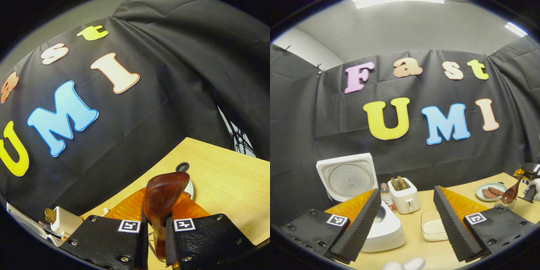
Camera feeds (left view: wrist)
The photo places the wooden spoon at pixel (163, 193) at a depth of 0.068 m.
The photo places the spot at (168, 56) at a depth of 0.547 m.
The photo places the spot at (178, 120) at a depth of 0.637 m.
The photo places the spot at (129, 74) at a depth of 0.591 m.
The photo places the spot at (184, 48) at a depth of 0.446 m.
The photo places the spot at (128, 209) at a depth of 0.088 m.
The camera depth at the spot at (205, 113) is 0.597 m.
